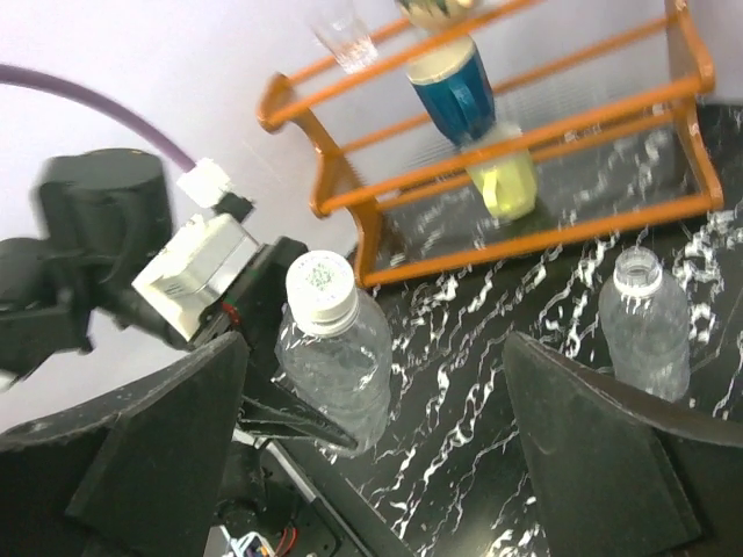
**Question:** Is the white cap at (320, 287) left or right of the gripper, and by how much? A rough figure will do. Answer in a sentence.
**Answer:** Taken left-right from the claw, the white cap at (320, 287) is located 21 millimeters to the left.

**Question:** From fingertips to the bottle at (333, 347), what's the distance? A rough figure will do. Answer in a sentence.
**Answer:** Right now, the bottle at (333, 347) is 73 millimeters from the gripper tips.

